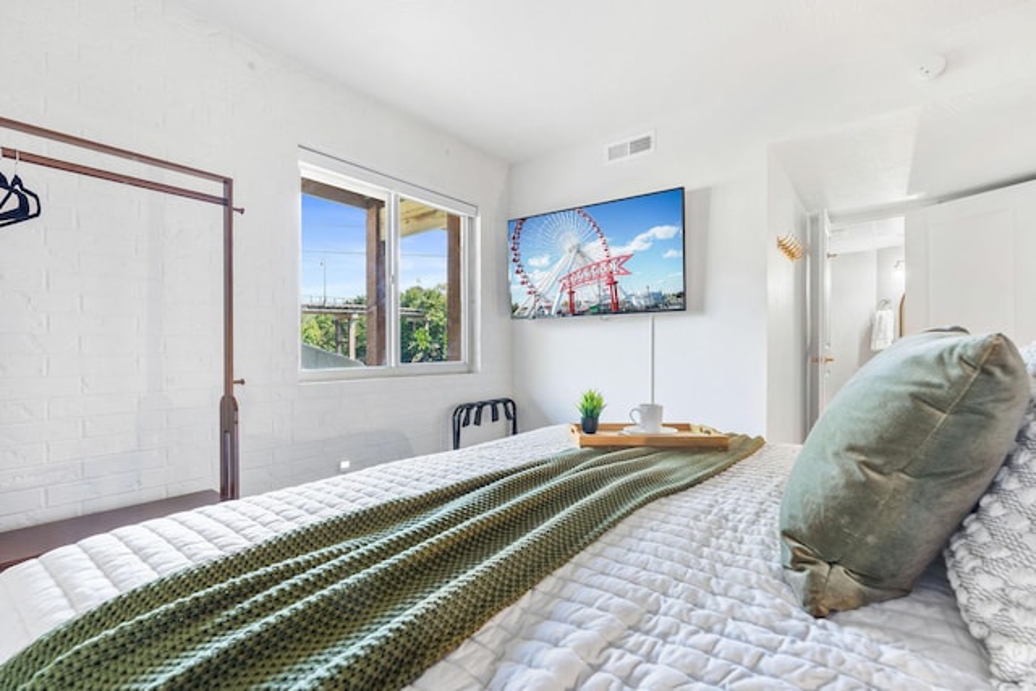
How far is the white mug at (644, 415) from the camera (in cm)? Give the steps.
Edge pixels: (630, 417), (662, 417)
Real size ~ 12.4 cm
Size in the image = 662 - 630 = 32 px
Focal length ~ 490 px
Distance = focal length * real size / size in the image = 490 * 12.4 / 32 = 189.9 cm
